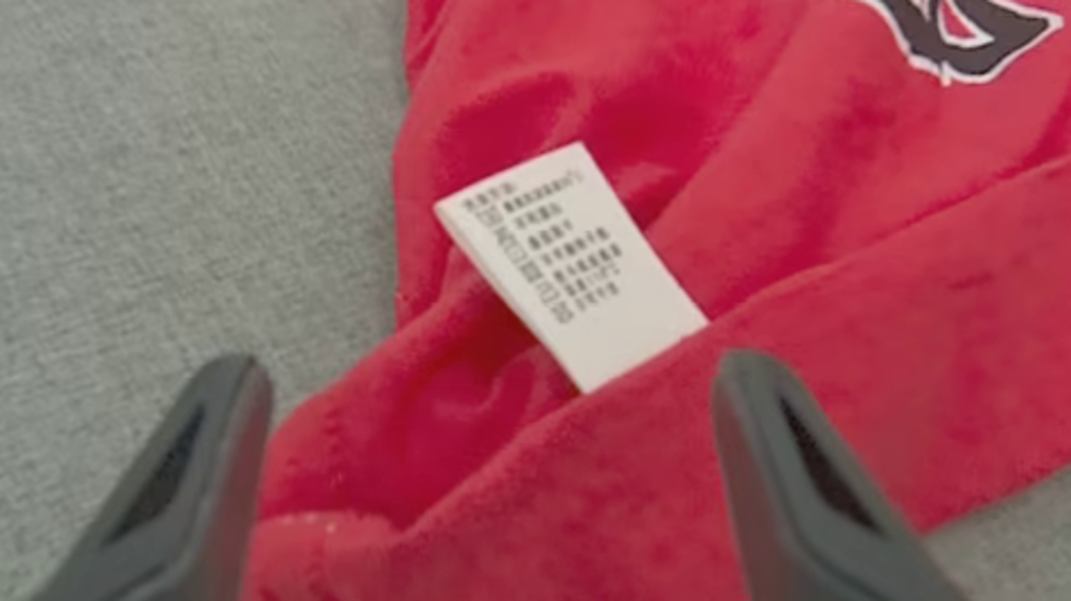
From the lens, the white care label is about 14.2 cm away.
Measured across, the white care label comes to 3.1 cm.
